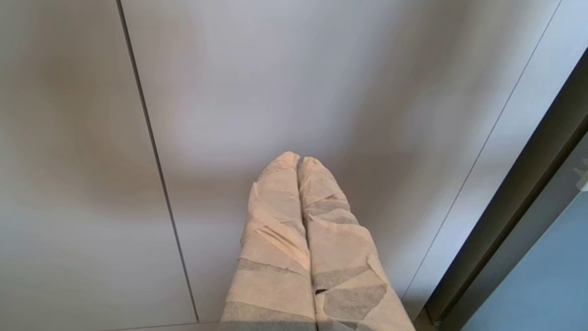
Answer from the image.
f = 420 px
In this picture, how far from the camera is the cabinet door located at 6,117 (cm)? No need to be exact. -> 43 cm
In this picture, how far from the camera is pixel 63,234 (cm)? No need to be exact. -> 58 cm
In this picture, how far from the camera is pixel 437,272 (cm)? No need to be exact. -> 90 cm
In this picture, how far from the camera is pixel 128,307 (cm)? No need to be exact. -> 79 cm
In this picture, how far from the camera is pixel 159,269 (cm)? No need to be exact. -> 70 cm
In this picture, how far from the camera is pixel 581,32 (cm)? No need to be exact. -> 52 cm
